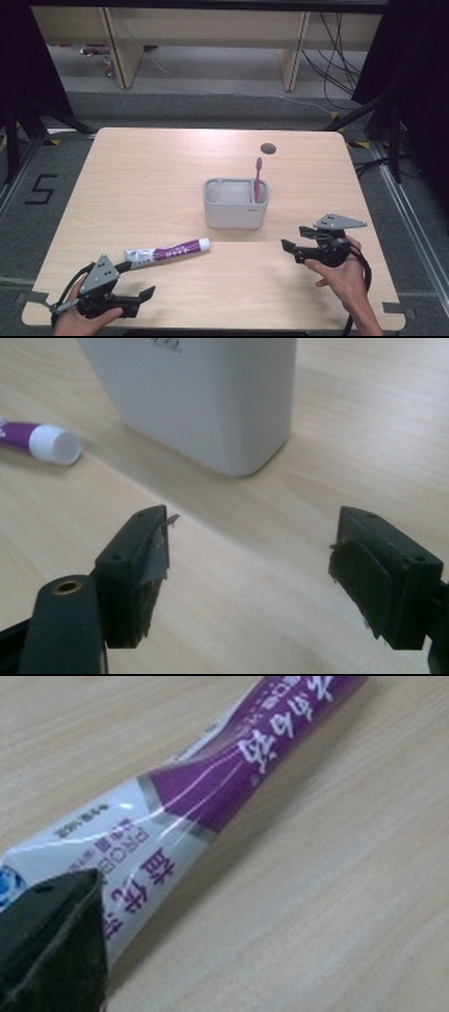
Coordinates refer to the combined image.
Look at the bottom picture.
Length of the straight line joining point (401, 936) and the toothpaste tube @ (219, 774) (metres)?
Around 0.070 m, point to point.
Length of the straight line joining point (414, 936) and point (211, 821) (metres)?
Around 0.067 m, point to point.
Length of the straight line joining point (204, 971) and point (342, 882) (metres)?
Around 0.051 m, point to point.
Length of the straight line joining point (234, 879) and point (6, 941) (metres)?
Around 0.098 m, point to point.
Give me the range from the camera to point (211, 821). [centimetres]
It's about 15.6 cm away.
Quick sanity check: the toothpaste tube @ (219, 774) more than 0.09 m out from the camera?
yes
